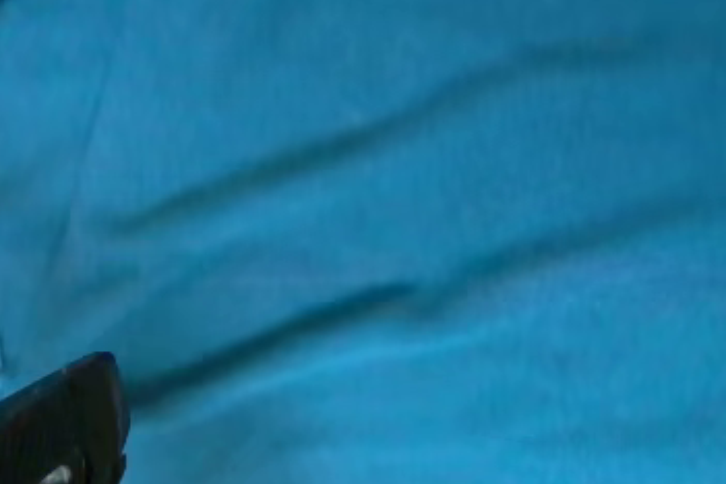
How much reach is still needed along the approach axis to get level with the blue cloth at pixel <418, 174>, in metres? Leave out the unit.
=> 0.187
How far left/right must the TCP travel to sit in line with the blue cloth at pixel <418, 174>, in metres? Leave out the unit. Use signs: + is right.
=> -0.020
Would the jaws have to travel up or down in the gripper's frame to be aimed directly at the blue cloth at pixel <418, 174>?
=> down
